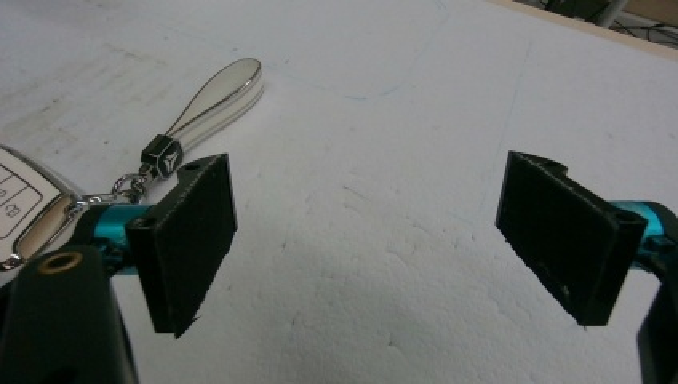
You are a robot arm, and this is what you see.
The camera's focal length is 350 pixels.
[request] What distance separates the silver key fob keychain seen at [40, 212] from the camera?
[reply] 133 millimeters.
